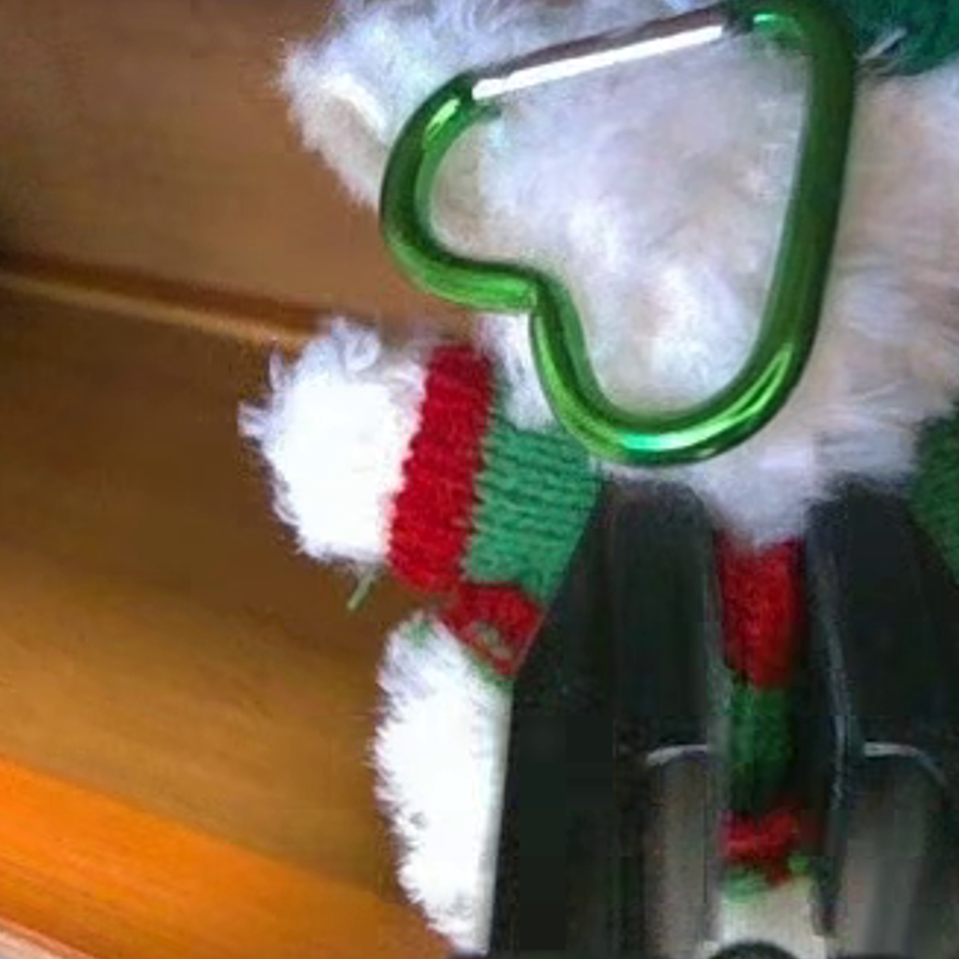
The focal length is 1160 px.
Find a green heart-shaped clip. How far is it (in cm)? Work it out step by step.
Position in the image: (637, 438)
Opposite edges: (591, 40), (704, 456)
Size in the image = sqrt((704 - 591)^2 + (456 - 40)^2) = 431 px
Real size ≈ 3.3 cm
Distance = focal length * real size / size in the image = 1160 * 3.3 / 431 = 8.9 cm
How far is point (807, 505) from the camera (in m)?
0.09
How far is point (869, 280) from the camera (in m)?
0.09
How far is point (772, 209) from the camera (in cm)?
8.5
